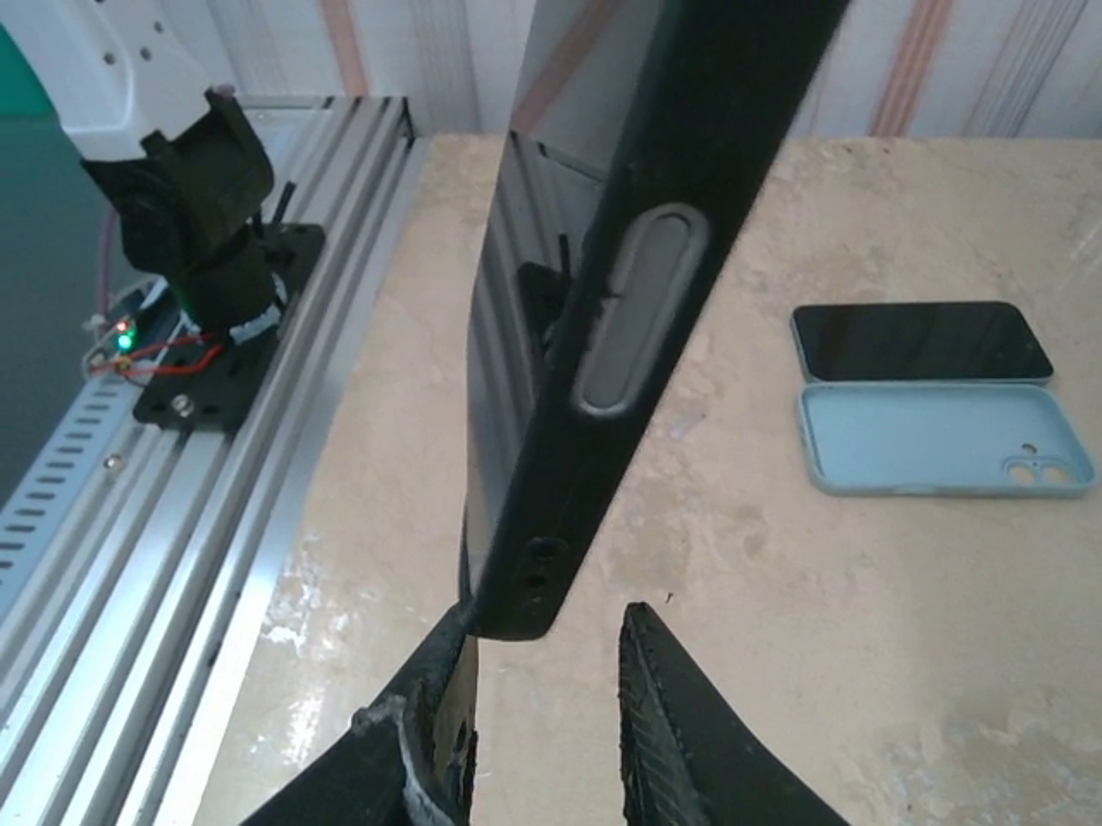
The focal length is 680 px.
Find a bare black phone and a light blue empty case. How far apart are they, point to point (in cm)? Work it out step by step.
Bare black phone: pixel (922, 343), depth ≈ 42.8 cm
Light blue empty case: pixel (942, 439), depth ≈ 38.7 cm
Difference across the image ≈ 6.0 cm
Depth difference = 42.8 − 38.7 = 4.1 cm
Total distance = √(difference across the image² + depth difference²) = √(6.0² + 4.1²) = 7.3 cm
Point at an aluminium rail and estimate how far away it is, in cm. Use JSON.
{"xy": [207, 499], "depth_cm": 39.7}
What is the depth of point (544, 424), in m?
0.06
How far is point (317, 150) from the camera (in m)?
0.62
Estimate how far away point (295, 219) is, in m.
0.56
